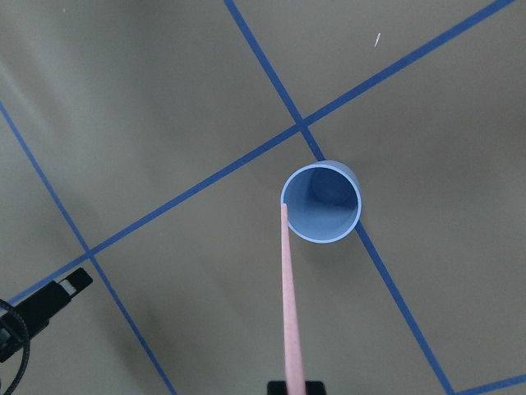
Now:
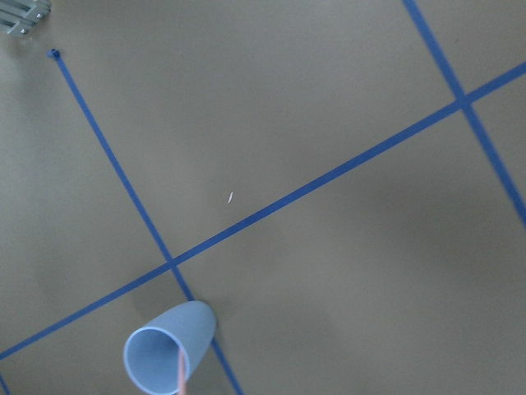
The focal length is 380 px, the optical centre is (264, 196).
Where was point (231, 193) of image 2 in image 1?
[378, 35]
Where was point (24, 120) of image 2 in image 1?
out of view
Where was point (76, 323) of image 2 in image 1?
[188, 203]
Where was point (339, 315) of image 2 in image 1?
[502, 164]
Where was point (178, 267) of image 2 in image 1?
[310, 127]
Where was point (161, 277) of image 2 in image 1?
[288, 141]
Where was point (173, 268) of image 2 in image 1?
[304, 130]
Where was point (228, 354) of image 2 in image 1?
[364, 220]
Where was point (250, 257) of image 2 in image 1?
[398, 108]
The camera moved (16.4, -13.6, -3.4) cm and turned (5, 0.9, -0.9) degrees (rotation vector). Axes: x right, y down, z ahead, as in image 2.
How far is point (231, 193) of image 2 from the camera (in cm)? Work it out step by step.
Same point in image 1: (378, 35)
Lens distortion: small
Without the rotation = (378, 35) rotated by (-5, -0.9, 0.9) degrees = (370, 75)
Parallax in x = 370 - 231 = 139 px
Pixels from centre = 370 - 264 = 106 px
Depth = (focal length * move right - pixels from centre * move ahead) / parallax = (380 * 16.4 - 106 * (-3.4)) / 139 = (6232 - (-360.4)) / 139 = 6592.4 / 139 = 47.4 cm
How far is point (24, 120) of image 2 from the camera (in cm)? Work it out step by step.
Same point in image 1: out of view, so can't triangulate
Estimated depth ≈ 54.0 cm
